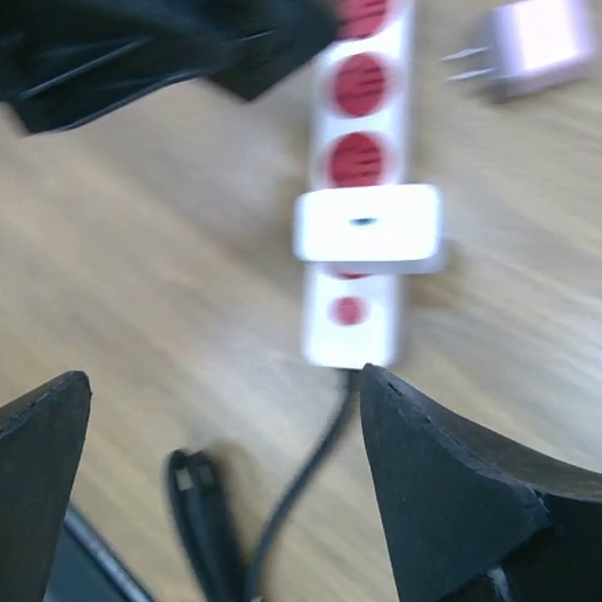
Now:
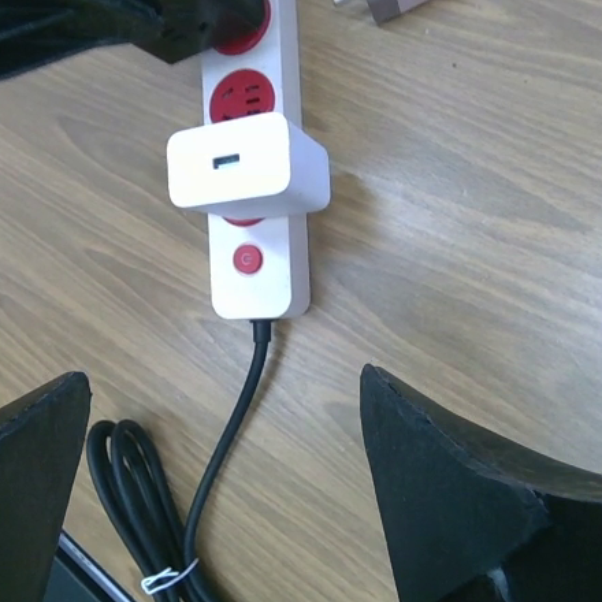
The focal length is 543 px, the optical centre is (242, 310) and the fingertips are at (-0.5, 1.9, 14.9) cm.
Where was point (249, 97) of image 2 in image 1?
[366, 159]
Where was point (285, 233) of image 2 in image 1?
[389, 290]
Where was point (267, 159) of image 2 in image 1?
[409, 227]
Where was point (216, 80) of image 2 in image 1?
[333, 138]
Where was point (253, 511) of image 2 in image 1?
[319, 554]
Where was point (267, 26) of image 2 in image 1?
[386, 94]
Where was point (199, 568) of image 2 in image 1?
out of view
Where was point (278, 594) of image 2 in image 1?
out of view
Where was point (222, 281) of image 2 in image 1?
[319, 328]
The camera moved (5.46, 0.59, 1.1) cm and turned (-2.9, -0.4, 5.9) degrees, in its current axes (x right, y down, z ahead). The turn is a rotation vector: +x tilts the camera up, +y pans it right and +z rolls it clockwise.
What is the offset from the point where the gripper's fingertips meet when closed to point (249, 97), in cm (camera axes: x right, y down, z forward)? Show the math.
Same point in image 1: (366, 159)
Lens distortion: small
Corrected for the turn = (366, 159) rotated by (2.9, 0.4, -5.9) degrees = (354, 116)
Disparity in x = 354 − 249 = 105 px
Pixels from centre = 354 − 242 = 112 px
Depth = (focal length × move right − pixels from centre × move ahead) ÷ disparity = (543 × 5.46 − 112 × 1.1) ÷ 105 = (2964.78 − 123.2) ÷ 105 = 2841.58 ÷ 105 = 27.1 cm
Right of the camera = (x − centre x) × depth ÷ focal length = (249 − 242) × 27.1 ÷ 543 = 0.3 cm
Down from the camera = (y − centre y) × depth ÷ focal length = (97 − 310) × 27.1 ÷ 543 = -10.6 cm
Offset = (right, down, depth) − fingertips = (0.3, -10.6, 27.1) − (-0.5, 1.9, 14.9) = (0.8, -12.5, 12.2) cm
Would closing now pinch that exact spot? no
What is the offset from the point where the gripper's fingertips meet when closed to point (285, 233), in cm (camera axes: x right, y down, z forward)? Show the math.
Same point in image 1: (389, 290)
Lens distortion: small
Corrected for the turn = (389, 290) rotated by (2.9, 0.4, -5.9) degrees = (389, 247)
Disparity in x = 389 − 285 = 104 px
Pixels from centre = 389 − 242 = 147 px
Depth = (focal length × move right − pixels from centre × move ahead) ÷ disparity = (543 × 5.46 − 147 × 1.1) ÷ 104 = (2964.78 − 161.7) ÷ 104 = 2803.08 ÷ 104 = 27.0 cm
Right of the camera = (x − centre x) × depth ÷ focal length = (285 − 242) × 27.0 ÷ 543 = 2.1 cm
Down from the camera = (y − centre y) × depth ÷ focal length = (233 − 310) × 27.0 ÷ 543 = -3.8 cm
Offset = (right, down, depth) − fingertips = (2.1, -3.8, 27.0) − (-0.5, 1.9, 14.9) = (2.6, -5.7, 12.1) cm
Would closing now pinch that exact spot? no
